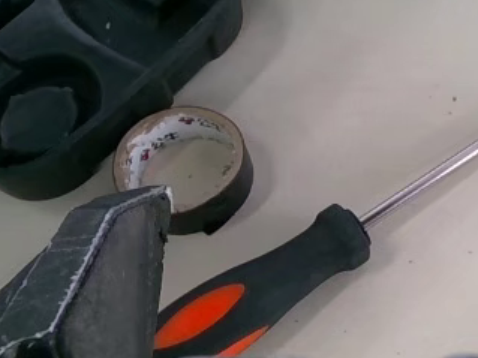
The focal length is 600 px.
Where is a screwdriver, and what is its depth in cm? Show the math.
Position in the image: (218, 319)
Edge pixels: (333, 205), (366, 259)
Size in pixels = sqrt((366 - 333)^2 + (259 - 205)^2) = 63 px
Physical size: about 2.1 cm
Distance = focal length * physical size / size in pixels = 600 * 2.1 / 63 = 20.0 cm
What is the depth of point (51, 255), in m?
0.069
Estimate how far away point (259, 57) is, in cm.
26.3
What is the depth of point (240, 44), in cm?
26.8
